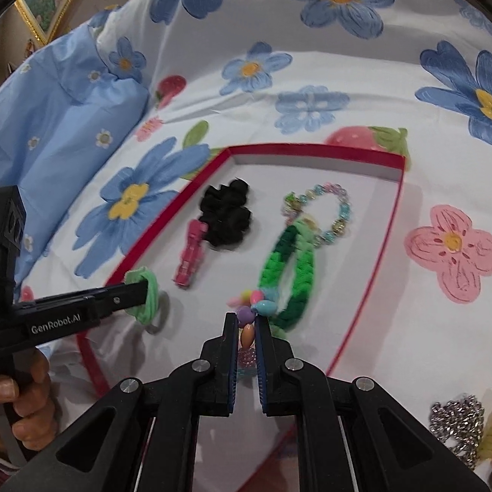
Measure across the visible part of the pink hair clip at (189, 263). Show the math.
Physical size ≈ 6.0 cm
Endpoints: (183, 288), (201, 221)
Size in the image = √((201 − 183)² + (288 − 221)²) = 69 px
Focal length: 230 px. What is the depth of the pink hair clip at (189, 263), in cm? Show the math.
Distance = focal length × physical size ÷ size in the image = 230 × 6.0 ÷ 69 = 20.0 cm
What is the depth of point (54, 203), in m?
0.41
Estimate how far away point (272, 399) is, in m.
0.06
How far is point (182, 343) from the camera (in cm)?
16.7
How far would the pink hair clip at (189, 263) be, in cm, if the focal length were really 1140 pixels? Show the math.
Distance = focal length × physical size ÷ size in the image = 1140 × 6.0 ÷ 69 = 99.1 cm
